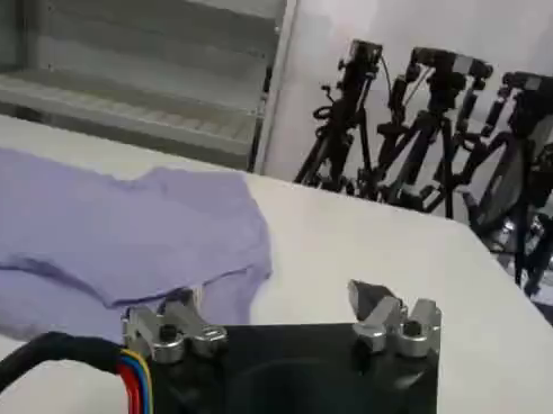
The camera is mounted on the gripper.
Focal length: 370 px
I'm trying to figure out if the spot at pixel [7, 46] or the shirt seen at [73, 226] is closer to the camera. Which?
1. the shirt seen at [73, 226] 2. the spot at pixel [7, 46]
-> 1
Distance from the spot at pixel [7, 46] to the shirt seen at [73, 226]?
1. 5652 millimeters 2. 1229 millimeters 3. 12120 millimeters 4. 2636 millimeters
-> 2
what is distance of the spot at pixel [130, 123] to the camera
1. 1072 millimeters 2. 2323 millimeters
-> 1
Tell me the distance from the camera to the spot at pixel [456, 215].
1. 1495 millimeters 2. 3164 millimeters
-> 1
